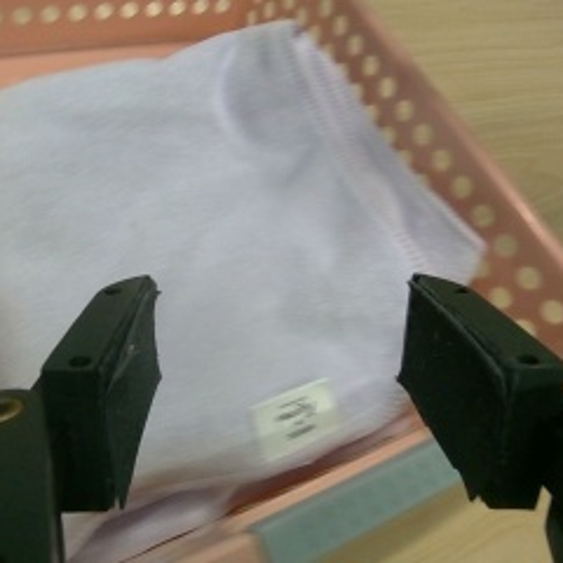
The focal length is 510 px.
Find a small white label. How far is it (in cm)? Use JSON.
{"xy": [294, 416], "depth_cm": 16.8}
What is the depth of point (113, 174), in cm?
21.0
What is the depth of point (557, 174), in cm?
34.1
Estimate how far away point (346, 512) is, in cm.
12.2
